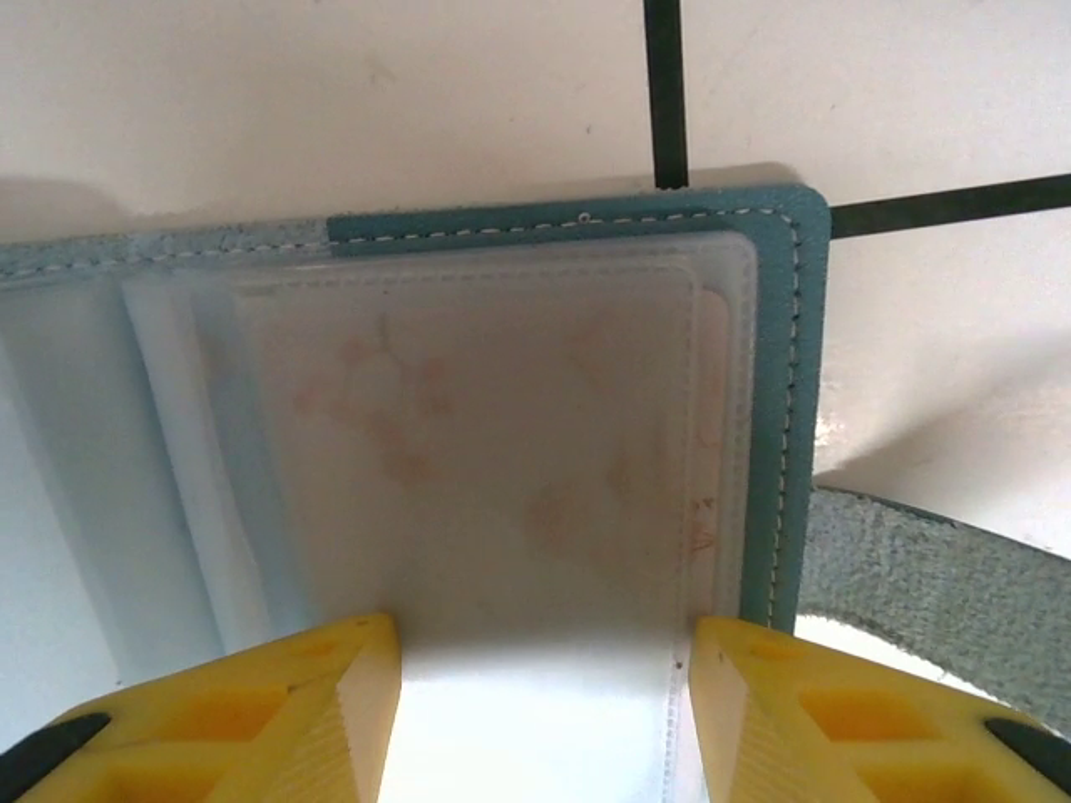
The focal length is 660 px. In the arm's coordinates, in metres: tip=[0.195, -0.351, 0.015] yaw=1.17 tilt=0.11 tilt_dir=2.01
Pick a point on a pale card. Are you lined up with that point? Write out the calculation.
Pale card: pixel (484, 435)
Spot straight below the gripper: (541, 642)
Offset right in the image ≈ -0.008 m
Offset up in the image ≈ 0.031 m
Image right, in the arm's axes = (cos(yaw), sin(yaw)) = (cos(1.17), sin(1.17)) = (0.390, 0.921)
Image up, in the arm's axes = (-sin(yaw), cos(yaw)) = (-0.921, 0.390)
Move = offset right * image right + offset up * image up = -0.008 * (0.390, 0.921) + 0.031 * (-0.921, 0.390) = (-0.032, 0.005) m
Goal = tip + move = (0.195, -0.351) + (-0.032, 0.005) = (0.163, -0.346) m
Distance to move = sqrt((-0.032)^2 + 0.005^2) = 0.032 m
Lined up (within 0.02 m)? 0.032 >= 0.02, so no
